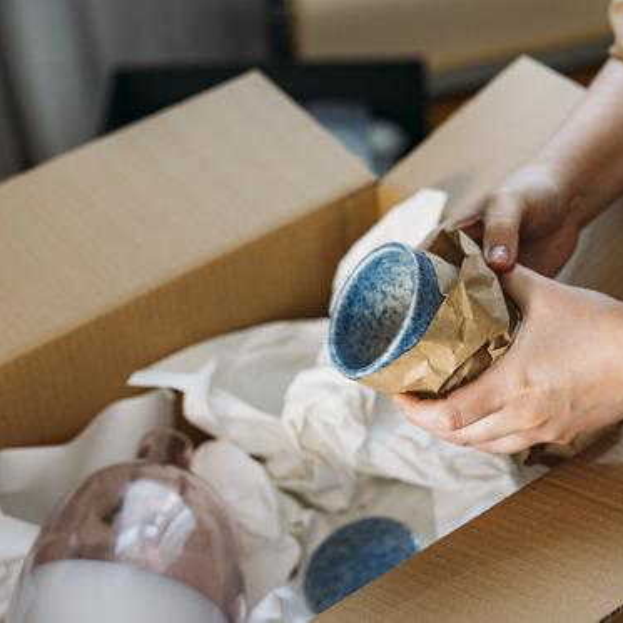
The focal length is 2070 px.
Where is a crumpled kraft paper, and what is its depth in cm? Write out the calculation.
Pixel: (455, 324)
Edge pixels: (423, 396), (483, 256)
Span in the image = √((483 − 423)² + (396 − 256)²) = 152 px
True span ≈ 9.1 cm
Distance = focal length × true span ÷ span in the image = 2070 × 9.1 ÷ 152 = 123.9 cm
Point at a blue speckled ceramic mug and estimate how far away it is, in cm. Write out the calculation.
Pixel: (383, 309)
Edge pixels: (341, 373), (420, 251)
Span in the image = √((420 − 341)² + (373 − 251)²) = 145 px
True span ≈ 8.7 cm
Distance = focal length × true span ÷ span in the image = 2070 × 8.7 ÷ 145 = 124.2 cm
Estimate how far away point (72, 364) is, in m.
1.472
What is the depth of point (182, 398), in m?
1.528
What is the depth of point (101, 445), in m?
1.492
